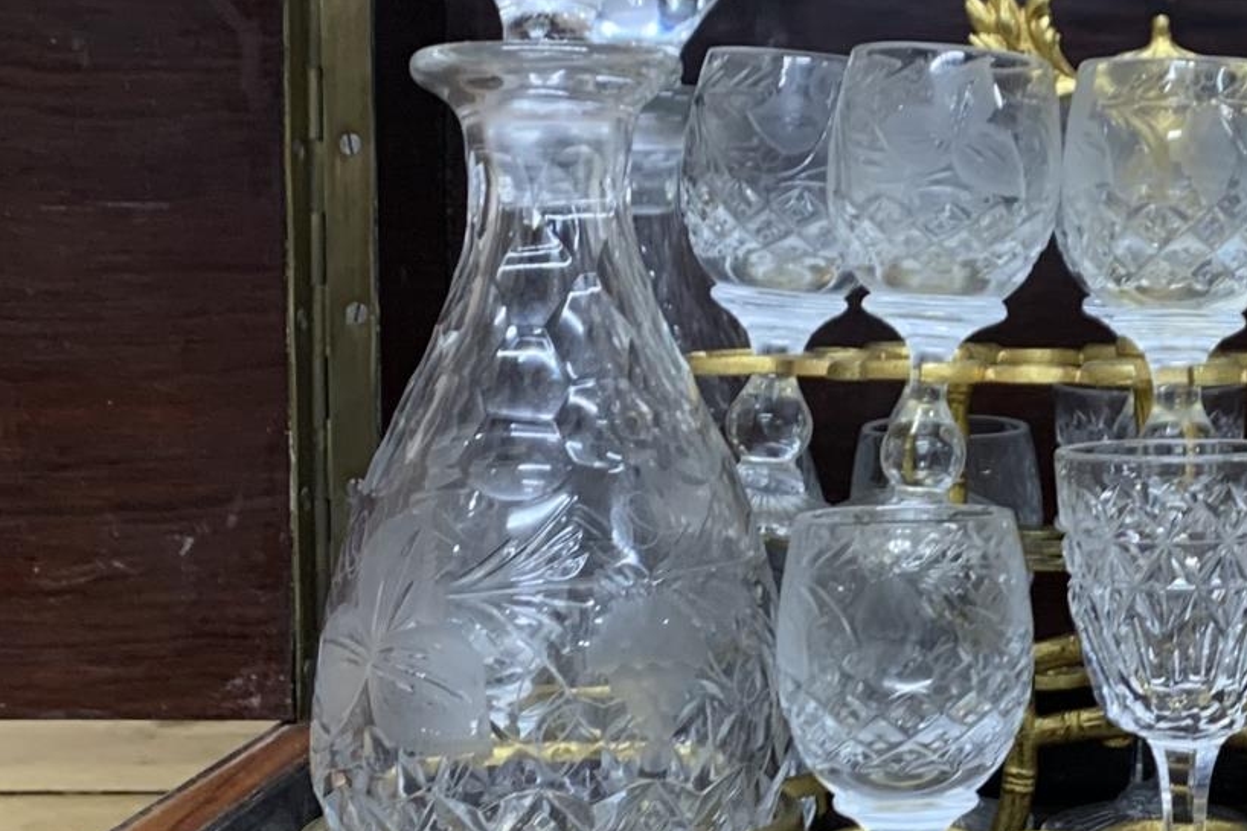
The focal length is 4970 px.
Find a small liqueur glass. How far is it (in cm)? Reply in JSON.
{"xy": [769, 241], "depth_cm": 87.2}
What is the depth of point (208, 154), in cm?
83.4
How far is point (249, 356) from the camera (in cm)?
85.4
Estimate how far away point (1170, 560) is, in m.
0.78
